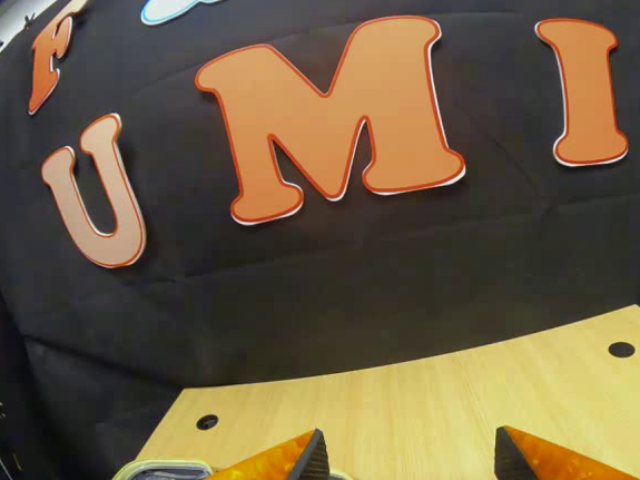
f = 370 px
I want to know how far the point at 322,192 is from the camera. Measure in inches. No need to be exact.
21

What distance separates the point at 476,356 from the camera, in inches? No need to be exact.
23

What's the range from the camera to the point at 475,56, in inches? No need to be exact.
16

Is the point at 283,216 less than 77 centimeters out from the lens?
yes

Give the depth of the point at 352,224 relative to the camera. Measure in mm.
539

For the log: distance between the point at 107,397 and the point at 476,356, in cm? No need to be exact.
88

